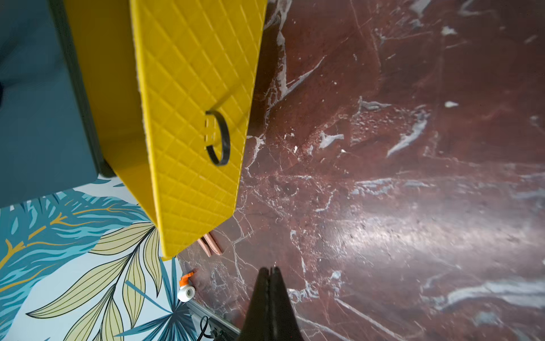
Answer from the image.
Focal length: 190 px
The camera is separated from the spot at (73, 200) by 0.58 m.
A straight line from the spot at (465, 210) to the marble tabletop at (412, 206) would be 0.03 m long.
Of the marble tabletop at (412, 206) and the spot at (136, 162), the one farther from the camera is the spot at (136, 162).
